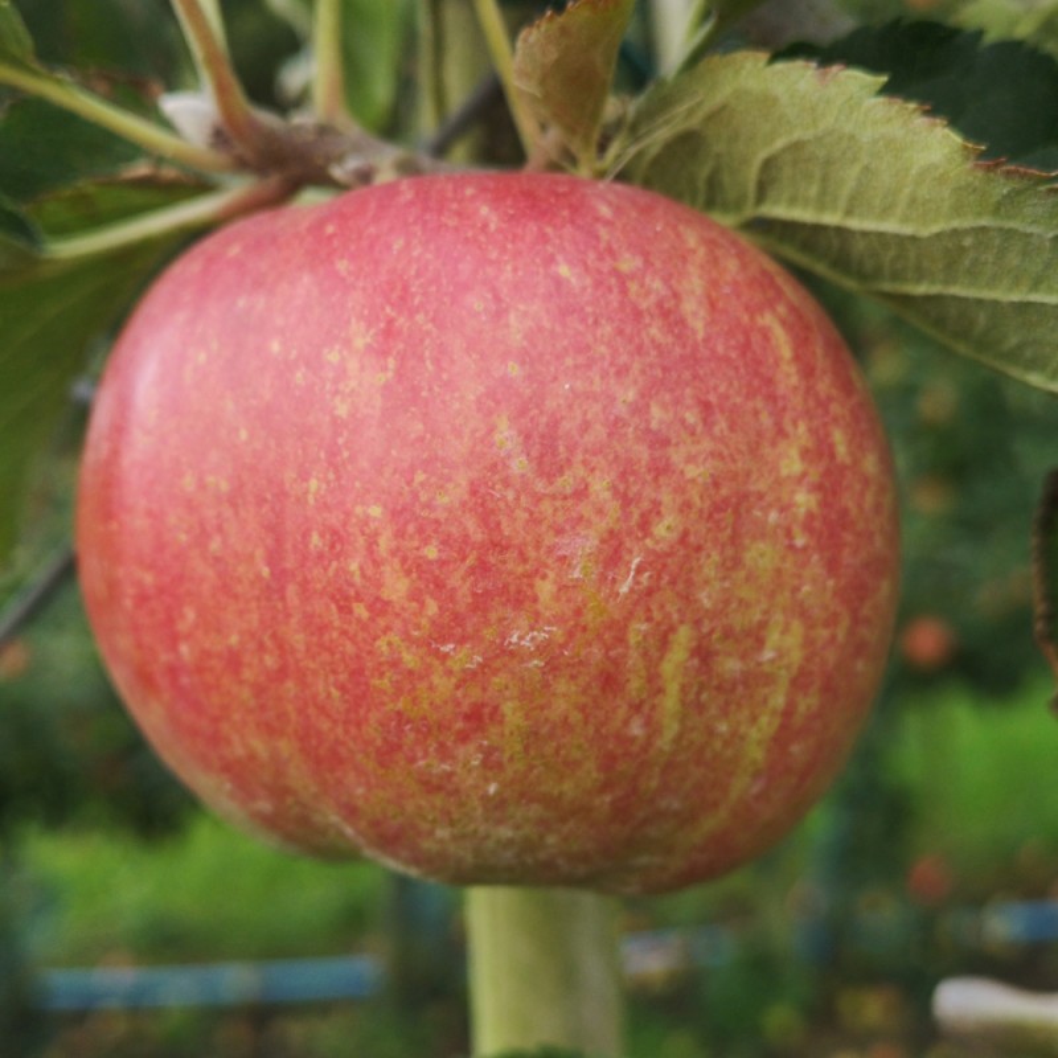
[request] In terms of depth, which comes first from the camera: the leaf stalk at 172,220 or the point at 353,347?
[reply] The point at 353,347.
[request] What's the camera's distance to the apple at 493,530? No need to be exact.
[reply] 19 centimeters.
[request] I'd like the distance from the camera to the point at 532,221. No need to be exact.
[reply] 20 centimeters.
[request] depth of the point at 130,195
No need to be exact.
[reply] 23 centimeters.
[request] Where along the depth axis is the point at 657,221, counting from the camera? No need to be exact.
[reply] 20 centimeters.
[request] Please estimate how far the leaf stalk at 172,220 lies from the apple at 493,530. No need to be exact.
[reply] 6 centimeters.
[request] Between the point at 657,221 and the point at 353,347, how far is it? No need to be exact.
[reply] 3 centimeters.
